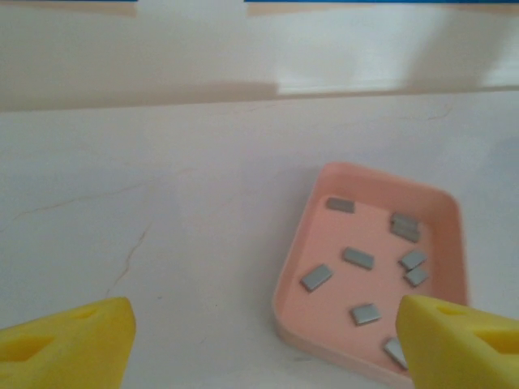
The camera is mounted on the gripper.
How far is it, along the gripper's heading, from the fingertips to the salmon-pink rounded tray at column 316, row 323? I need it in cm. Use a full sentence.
Along the tool axis, the salmon-pink rounded tray at column 316, row 323 sits beyond the tool tip by 11.0 cm.

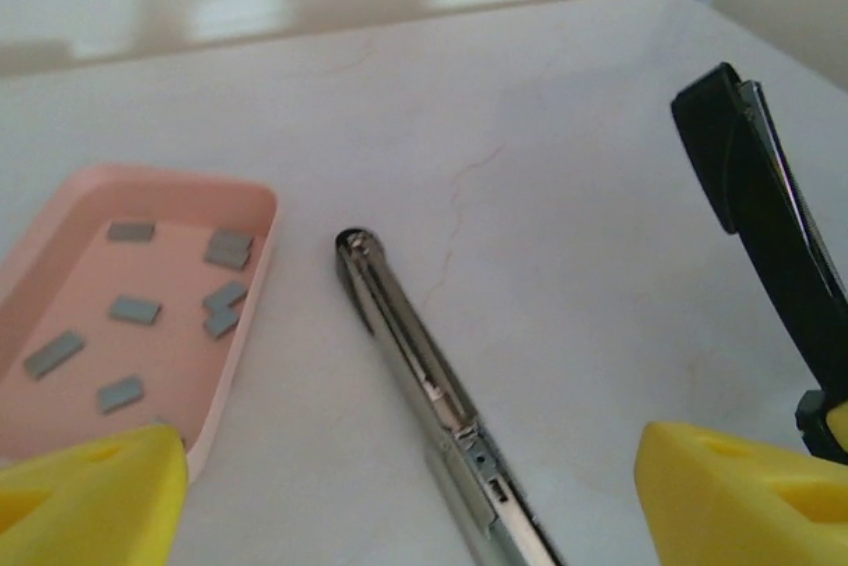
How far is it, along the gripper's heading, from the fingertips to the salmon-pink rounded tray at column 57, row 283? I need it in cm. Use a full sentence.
Along the tool axis, the salmon-pink rounded tray at column 57, row 283 sits beyond the tool tip by 20.9 cm.

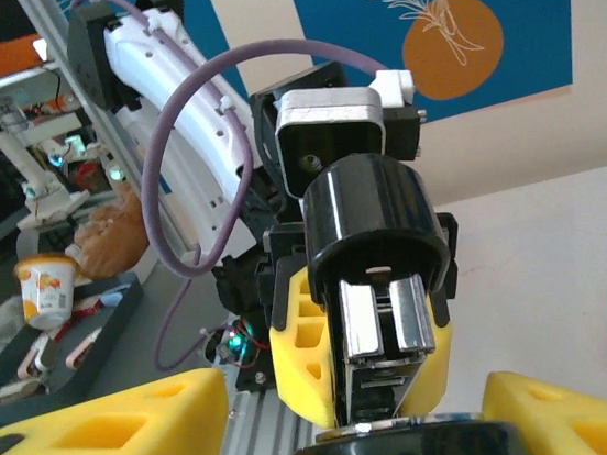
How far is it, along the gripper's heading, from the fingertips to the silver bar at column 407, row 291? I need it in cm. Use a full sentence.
Along the tool axis, the silver bar at column 407, row 291 sits beyond the tool tip by 2.2 cm.

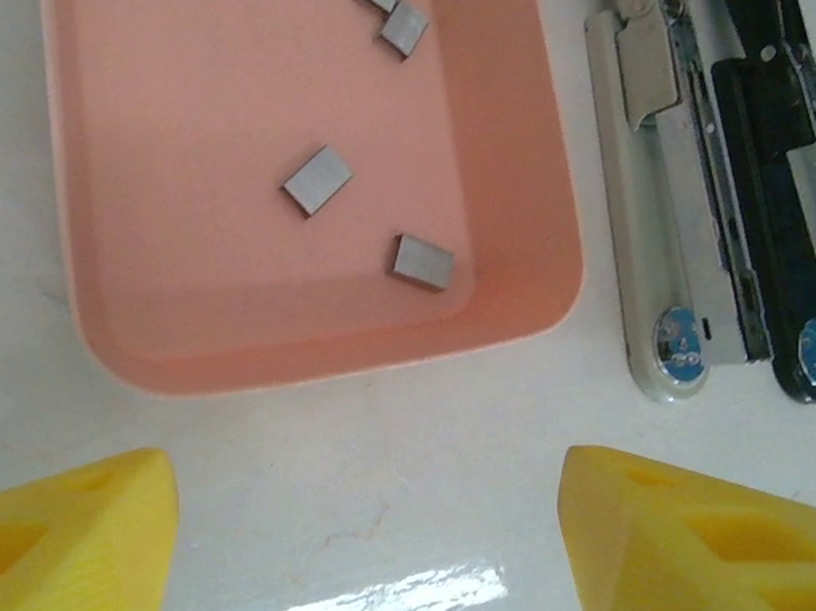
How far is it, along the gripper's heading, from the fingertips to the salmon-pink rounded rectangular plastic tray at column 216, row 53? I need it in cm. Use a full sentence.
Along the tool axis, the salmon-pink rounded rectangular plastic tray at column 216, row 53 sits beyond the tool tip by 12.0 cm.

